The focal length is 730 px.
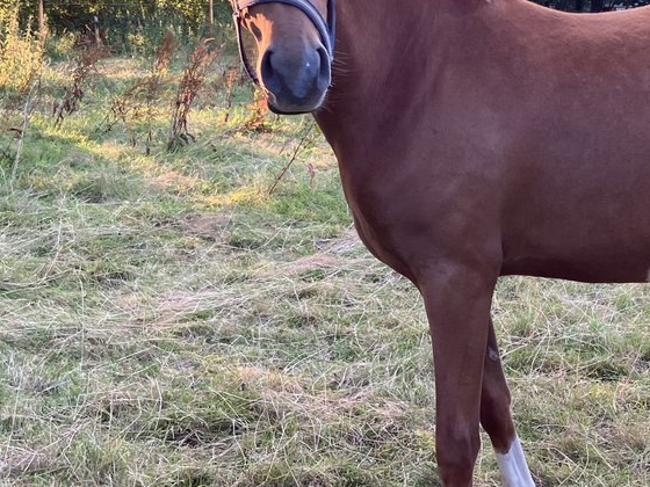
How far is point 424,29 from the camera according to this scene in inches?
77.4

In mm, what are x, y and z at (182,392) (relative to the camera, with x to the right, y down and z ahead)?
(-549, 596, 3212)

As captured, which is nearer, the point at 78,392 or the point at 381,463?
the point at 381,463

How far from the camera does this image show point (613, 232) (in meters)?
1.93

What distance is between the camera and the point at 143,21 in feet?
42.7

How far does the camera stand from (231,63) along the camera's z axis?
10167mm

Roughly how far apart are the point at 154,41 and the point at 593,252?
448 inches

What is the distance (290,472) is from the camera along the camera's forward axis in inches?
106

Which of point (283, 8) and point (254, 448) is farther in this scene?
point (254, 448)

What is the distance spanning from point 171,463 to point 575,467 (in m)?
1.43

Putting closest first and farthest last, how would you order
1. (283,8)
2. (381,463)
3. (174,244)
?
(283,8)
(381,463)
(174,244)

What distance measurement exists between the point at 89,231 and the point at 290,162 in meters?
1.55

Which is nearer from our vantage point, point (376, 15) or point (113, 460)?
point (376, 15)

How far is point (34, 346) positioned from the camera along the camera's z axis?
369cm

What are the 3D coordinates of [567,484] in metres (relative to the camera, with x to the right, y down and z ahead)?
(0.86, 0.85, 2.55)

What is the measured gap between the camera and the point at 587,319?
11.9 ft

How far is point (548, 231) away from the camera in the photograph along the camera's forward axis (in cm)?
196

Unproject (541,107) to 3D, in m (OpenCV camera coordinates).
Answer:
(0.59, -0.37, 1.92)

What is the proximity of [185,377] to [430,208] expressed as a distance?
5.97 ft

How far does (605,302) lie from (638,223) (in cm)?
213

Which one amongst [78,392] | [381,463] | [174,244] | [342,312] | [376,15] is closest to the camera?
[376,15]

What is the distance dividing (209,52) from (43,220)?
8.44 feet

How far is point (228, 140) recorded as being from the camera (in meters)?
7.17
